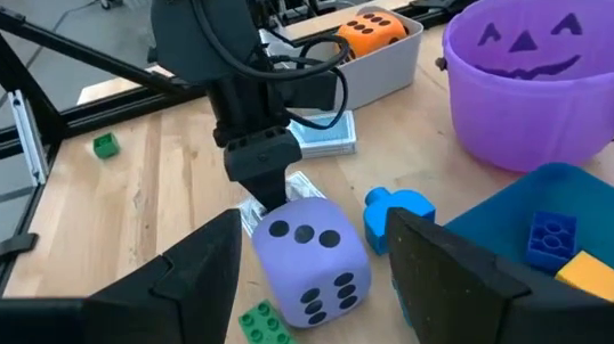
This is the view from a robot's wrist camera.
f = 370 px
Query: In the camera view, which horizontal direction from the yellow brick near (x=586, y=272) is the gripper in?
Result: Left
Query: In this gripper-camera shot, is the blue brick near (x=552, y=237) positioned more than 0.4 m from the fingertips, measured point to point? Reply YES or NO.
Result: NO
